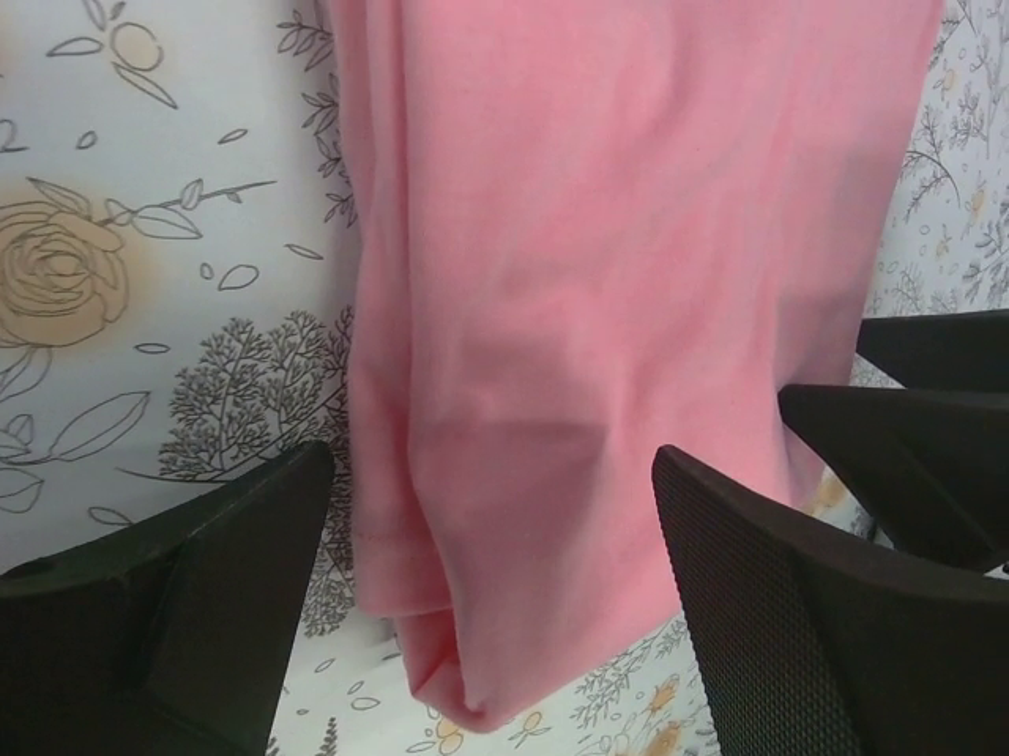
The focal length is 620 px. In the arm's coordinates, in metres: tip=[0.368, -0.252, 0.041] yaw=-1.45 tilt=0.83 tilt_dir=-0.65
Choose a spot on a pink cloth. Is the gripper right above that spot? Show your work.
Pink cloth: pixel (621, 197)
Where the gripper would land: (486, 458)
Gap right in the picture ≈ 0.034 m
Gap up in the picture ≈ 0.060 m
Picture right, in the arm's axes = (cos(yaw), sin(yaw)) = (cos(-1.45), sin(-1.45)) = (0.121, -0.993)
Picture up, in the arm's axes = (-sin(yaw), cos(yaw)) = (0.993, 0.121)
Move = gap right × picture right + gap up × picture up = 0.034 × (0.121, -0.993) + 0.060 × (0.993, 0.121) = (0.064, -0.027) m
Goal = tip + move = (0.368, -0.252) + (0.064, -0.027) = (0.432, -0.279) m
Length of the move = √(0.064² + (-0.027)²) = 0.069 m
Lined up (within 0.02 m)? 0.069 ≥ 0.02, so no
